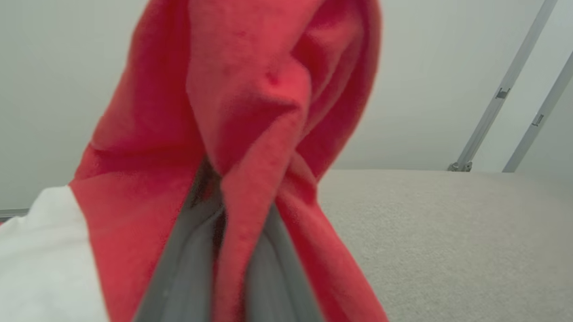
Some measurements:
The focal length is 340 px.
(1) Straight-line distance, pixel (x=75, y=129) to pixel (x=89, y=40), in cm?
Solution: 18.6 cm
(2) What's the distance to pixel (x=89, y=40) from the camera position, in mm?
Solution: 547 mm
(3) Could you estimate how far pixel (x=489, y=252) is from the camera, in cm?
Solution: 48.4 cm
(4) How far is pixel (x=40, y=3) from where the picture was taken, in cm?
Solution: 47.9 cm
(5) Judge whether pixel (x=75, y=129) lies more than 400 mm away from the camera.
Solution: yes
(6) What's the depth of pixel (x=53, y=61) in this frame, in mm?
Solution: 532 mm
